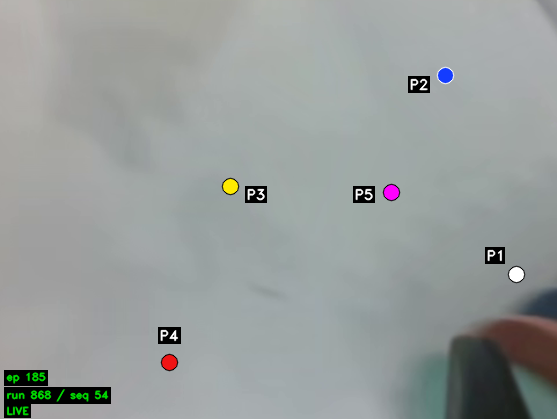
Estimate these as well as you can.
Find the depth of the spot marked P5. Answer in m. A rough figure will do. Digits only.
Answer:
0.53
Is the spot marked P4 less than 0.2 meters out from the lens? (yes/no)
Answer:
No.
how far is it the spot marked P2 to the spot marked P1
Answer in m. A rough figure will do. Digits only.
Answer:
0.17
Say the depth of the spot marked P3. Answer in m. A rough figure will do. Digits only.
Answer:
0.52
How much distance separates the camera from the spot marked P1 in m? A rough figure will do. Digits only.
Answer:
0.51
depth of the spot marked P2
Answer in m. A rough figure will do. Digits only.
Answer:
0.58
